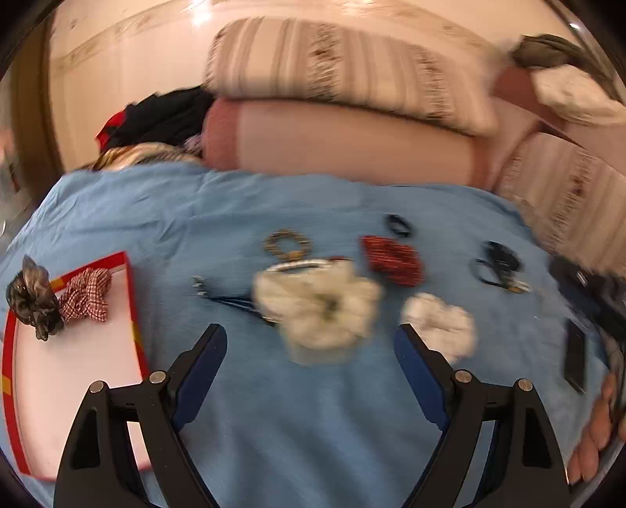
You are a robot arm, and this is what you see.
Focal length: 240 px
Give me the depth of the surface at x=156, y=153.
468 millimeters
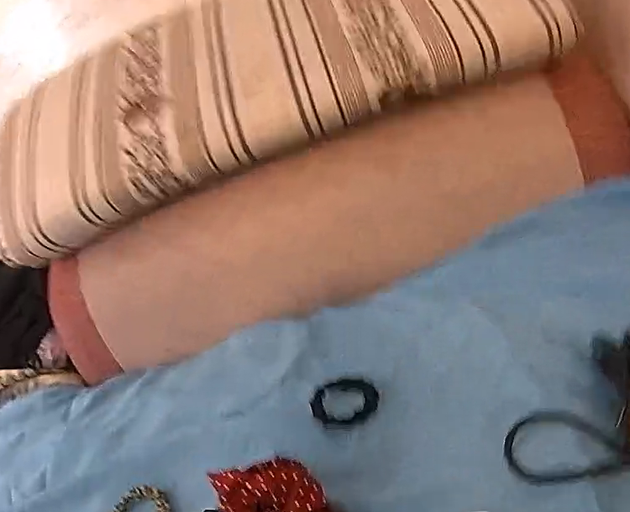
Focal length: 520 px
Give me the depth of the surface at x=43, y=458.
515 millimeters
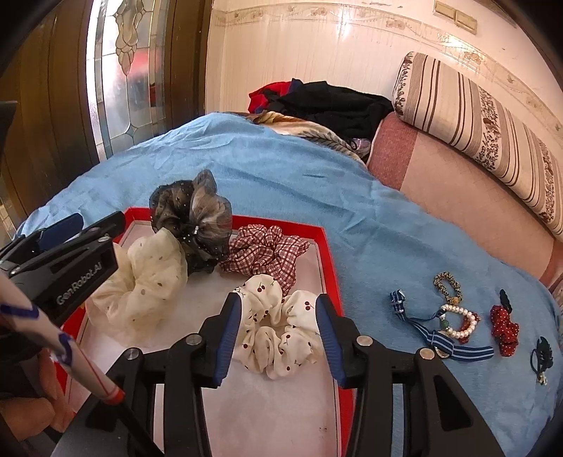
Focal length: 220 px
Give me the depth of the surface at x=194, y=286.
209 millimeters
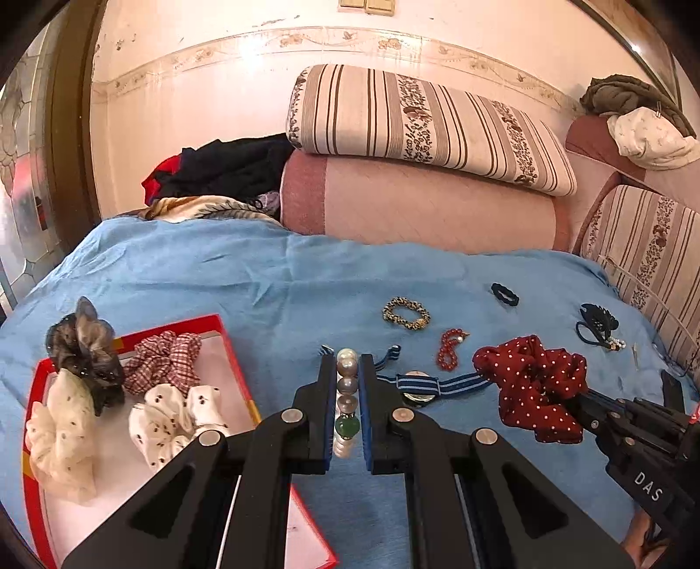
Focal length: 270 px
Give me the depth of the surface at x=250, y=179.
600 millimeters
